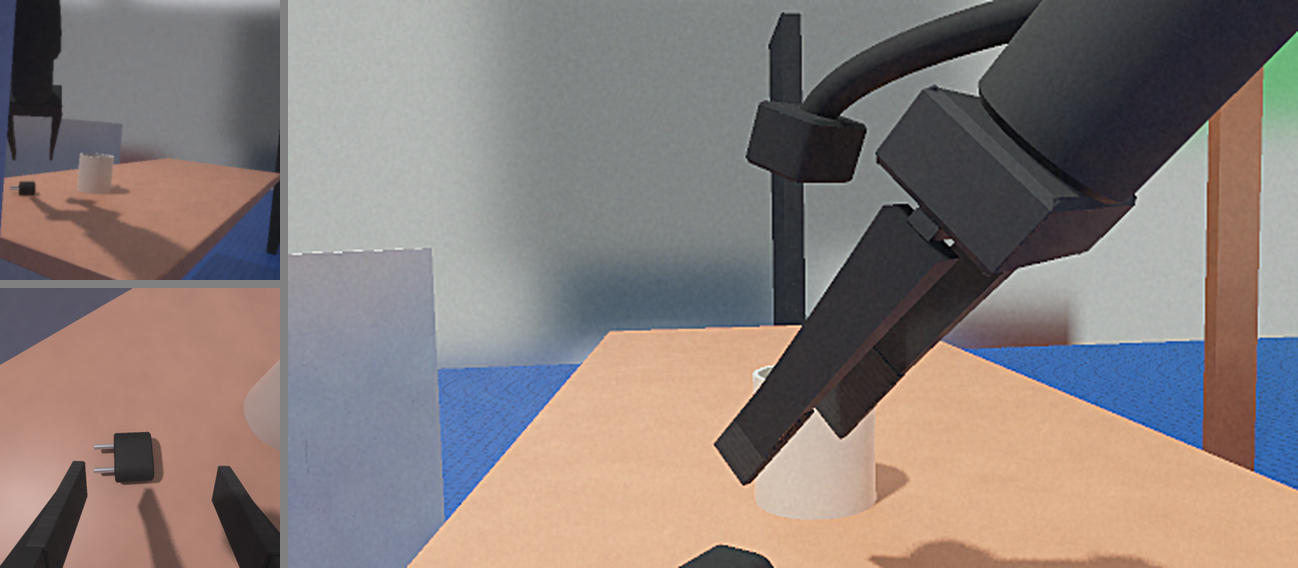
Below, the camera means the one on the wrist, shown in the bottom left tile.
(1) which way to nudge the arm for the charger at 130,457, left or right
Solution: My answer: left.
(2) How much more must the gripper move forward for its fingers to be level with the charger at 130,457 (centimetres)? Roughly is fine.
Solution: 6 centimetres.
